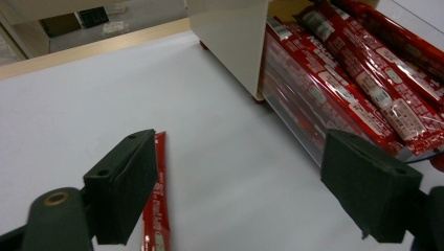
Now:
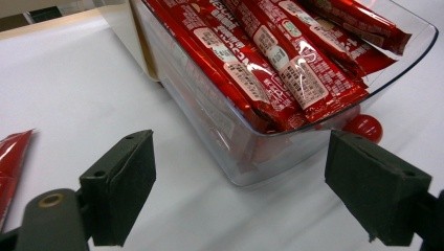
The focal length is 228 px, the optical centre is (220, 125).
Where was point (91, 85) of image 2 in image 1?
[197, 97]
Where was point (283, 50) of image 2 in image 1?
[386, 93]
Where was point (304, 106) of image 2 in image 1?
[405, 138]
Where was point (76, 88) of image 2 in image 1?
[185, 99]
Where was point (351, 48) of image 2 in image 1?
[434, 89]
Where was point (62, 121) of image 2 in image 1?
[183, 127]
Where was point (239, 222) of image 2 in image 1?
[342, 219]
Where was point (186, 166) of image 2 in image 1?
[292, 173]
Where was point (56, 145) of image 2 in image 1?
[184, 147]
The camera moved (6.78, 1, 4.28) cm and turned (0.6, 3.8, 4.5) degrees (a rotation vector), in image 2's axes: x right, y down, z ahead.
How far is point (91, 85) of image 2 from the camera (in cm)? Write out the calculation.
Match in image 1: (197, 97)
Lens distortion: small
Corrected for the turn = (197, 97) rotated by (-0.6, -3.8, -4.5) degrees = (180, 102)
Shift in x = 180 − 91 = 89 px
Pixels from centre = 180 − 220 = -40 px
Depth = (focal length × move right − pixels from centre × move ahead) ÷ shift = (228 × 6.78 − (-40) × 4.28) ÷ 89 = (1545.84 − (-171.2)) ÷ 89 = 1717.04 ÷ 89 = 19.3 cm
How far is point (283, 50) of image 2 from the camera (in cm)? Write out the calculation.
Match in image 1: (386, 93)
Lens distortion: small
Corrected for the turn = (386, 93) rotated by (-0.6, -3.8, -4.5) degrees = (361, 85)
Shift in x = 361 − 283 = 78 px
Pixels from centre = 361 − 220 = 141 px
Depth = (focal length × move right − pixels from centre × move ahead) ÷ shift = (228 × 6.78 − 141 × 4.28) ÷ 78 = (1545.84 − 603.48) ÷ 78 = 942.36 ÷ 78 = 12.1 cm
